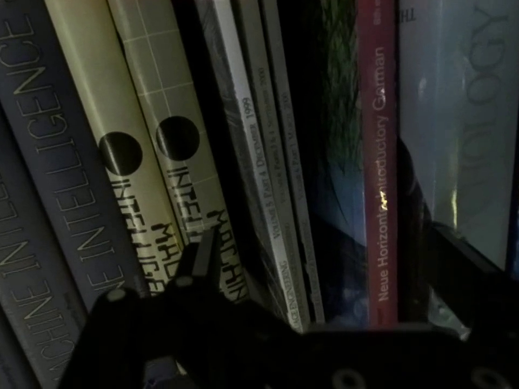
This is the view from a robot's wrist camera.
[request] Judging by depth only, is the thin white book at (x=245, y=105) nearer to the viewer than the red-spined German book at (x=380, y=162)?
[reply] Yes
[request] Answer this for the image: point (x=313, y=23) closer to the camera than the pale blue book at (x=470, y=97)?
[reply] No
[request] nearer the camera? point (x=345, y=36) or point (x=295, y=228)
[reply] Point (x=345, y=36), it seems.
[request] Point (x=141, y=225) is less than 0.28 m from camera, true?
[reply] Yes
